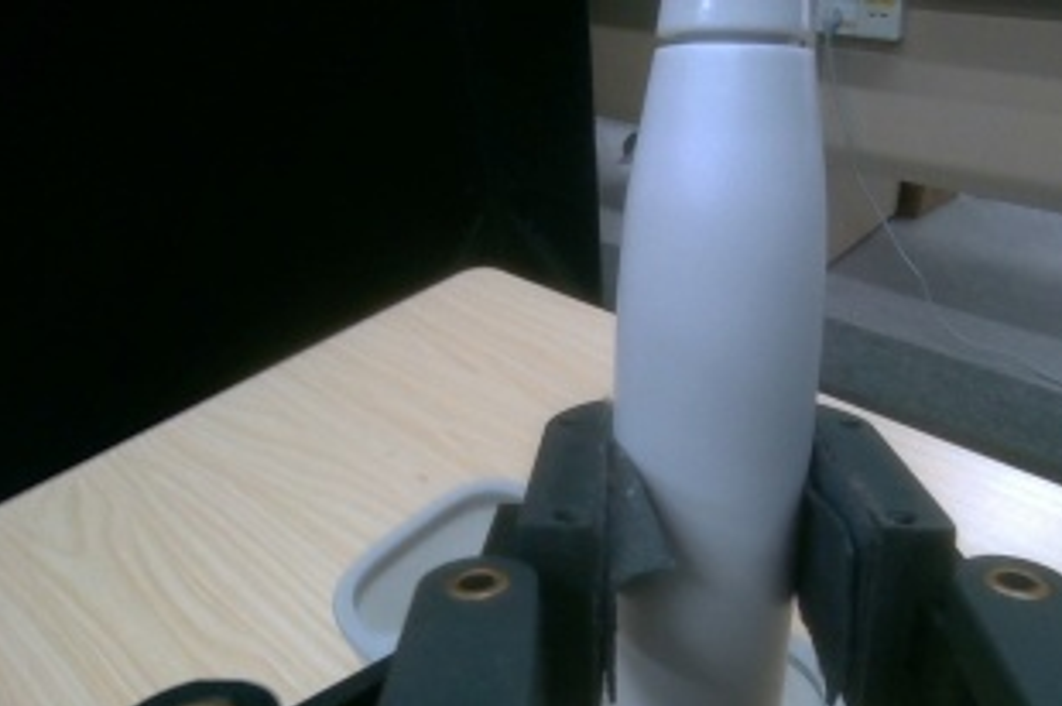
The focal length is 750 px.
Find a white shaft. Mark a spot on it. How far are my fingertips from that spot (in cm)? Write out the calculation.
Where the fingertips would meet: pixel (691, 454), depth ≈ 11.2 cm
White shaft: pixel (721, 272), depth ≈ 7.8 cm
Ahead = object depth - fingertip depth = 7.8 - 11.2 = -3.4 cm
Right of the fingertips ≈ 0.0 cm
Down from the fingertips ≈ -2.1 cm
Distance = sqrt(ahead^2 + right^2 + down^2) = sqrt((-3.4)^2 + 0.0^2 + (-2.1)^2) = 4.0 cm
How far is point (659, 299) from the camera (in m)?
0.081
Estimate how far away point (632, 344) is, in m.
0.085
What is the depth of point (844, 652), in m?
0.076
